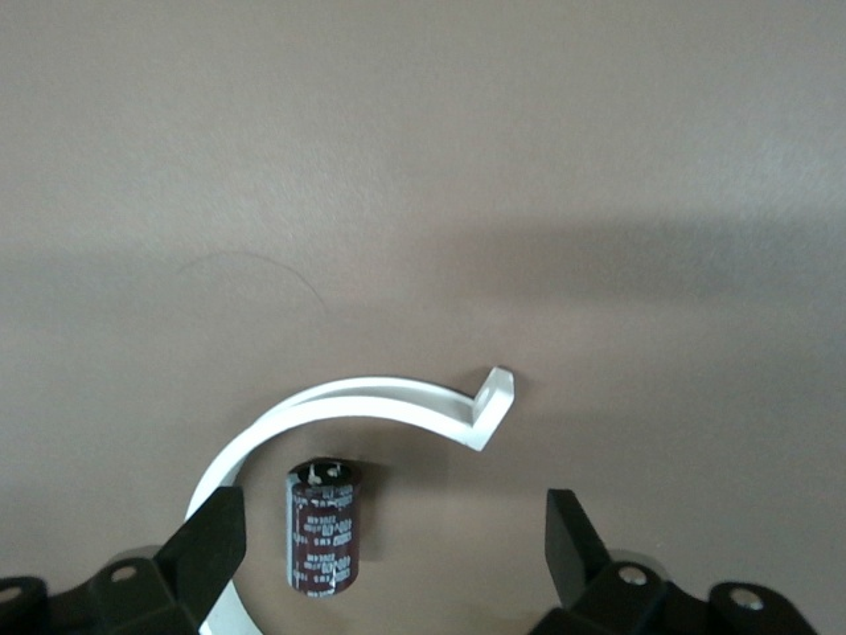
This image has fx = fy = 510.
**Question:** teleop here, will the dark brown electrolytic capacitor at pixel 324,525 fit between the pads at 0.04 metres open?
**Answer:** Yes

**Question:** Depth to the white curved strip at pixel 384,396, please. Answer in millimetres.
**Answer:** 194 millimetres

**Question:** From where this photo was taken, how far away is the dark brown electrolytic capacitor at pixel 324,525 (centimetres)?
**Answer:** 19.9 centimetres

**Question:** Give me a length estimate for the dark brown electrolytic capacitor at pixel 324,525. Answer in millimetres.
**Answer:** 53 millimetres

